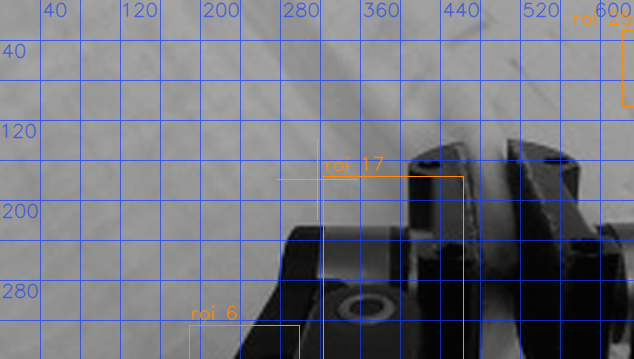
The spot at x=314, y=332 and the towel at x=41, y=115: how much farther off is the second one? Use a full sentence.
Depth-wise, the towel at x=41, y=115 exceeds the spot at x=314, y=332 by 8.4 cm.
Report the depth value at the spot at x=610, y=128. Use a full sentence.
The depth at the spot at x=610, y=128 is 12.5 cm.
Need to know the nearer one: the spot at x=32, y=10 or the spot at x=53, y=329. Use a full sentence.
Between the spot at x=53, y=329 and the spot at x=32, y=10, the nearer to the camera turns out to be the spot at x=53, y=329.
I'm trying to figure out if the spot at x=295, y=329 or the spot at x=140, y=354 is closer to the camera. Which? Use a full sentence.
Between the spot at x=295, y=329 and the spot at x=140, y=354, the one that comes first in depth is the spot at x=295, y=329.
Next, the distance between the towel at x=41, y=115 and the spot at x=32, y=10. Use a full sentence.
Between the towel at x=41, y=115 and the spot at x=32, y=10, the distance is 2.9 cm.
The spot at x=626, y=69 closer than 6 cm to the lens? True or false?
false
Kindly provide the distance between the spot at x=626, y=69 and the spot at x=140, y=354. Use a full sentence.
The actual distance between the spot at x=626, y=69 and the spot at x=140, y=354 is close to 10.7 cm.
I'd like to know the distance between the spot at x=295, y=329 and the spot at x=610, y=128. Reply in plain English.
Straight-line distance, the spot at x=295, y=329 to the spot at x=610, y=128: 8.2 cm.
